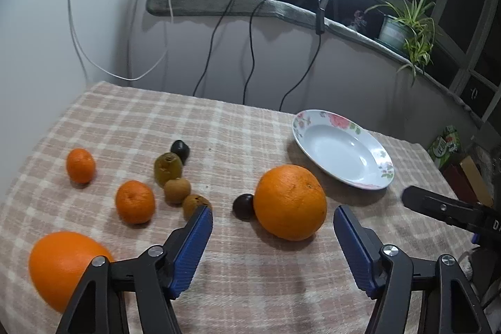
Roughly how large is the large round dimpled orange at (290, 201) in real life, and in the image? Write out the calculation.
Real size ≈ 7.0 cm
Edges: (290, 164), (290, 241)
Apparent size = 241 - 164 = 77 px
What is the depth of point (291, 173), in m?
0.188
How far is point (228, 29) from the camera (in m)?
0.430
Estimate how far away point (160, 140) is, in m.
0.244
